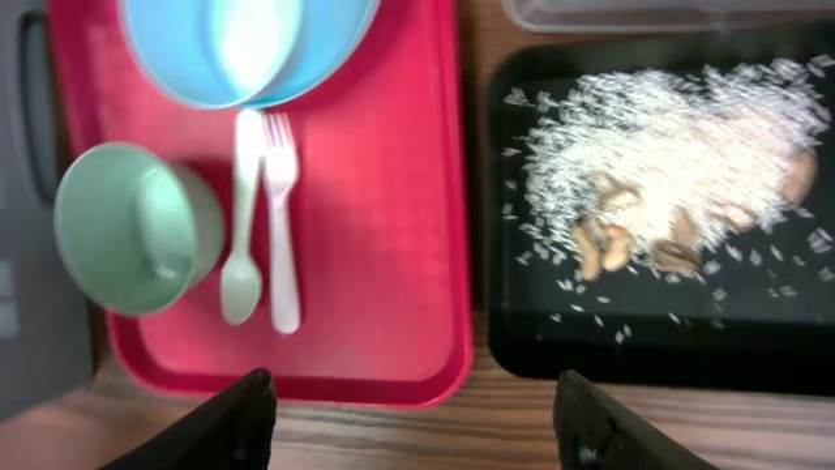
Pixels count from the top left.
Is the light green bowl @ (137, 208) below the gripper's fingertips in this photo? No.
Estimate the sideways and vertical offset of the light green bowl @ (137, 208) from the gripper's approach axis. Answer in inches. The alignment correction needed for the light green bowl @ (137, 208) in the end effector's frame is 8.8 in to the left and 2.0 in down.
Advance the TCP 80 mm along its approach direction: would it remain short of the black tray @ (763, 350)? Yes
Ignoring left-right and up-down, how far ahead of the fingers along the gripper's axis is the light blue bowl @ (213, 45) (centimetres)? The light blue bowl @ (213, 45) is 25.4 cm ahead.
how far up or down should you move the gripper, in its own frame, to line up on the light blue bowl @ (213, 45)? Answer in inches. The up/down offset of the light blue bowl @ (213, 45) from the tool axis, in the end effector's frame, is 2.7 in up.
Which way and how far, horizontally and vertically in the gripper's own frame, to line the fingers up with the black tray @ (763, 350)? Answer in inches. Aligning the claw with the black tray @ (763, 350) in the gripper's own frame takes 8.2 in to the right and 3.8 in down.
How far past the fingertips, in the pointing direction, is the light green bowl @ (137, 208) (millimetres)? It's 241 mm.
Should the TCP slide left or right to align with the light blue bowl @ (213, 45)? Left, as far as I can tell.
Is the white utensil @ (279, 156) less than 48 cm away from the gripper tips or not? Yes
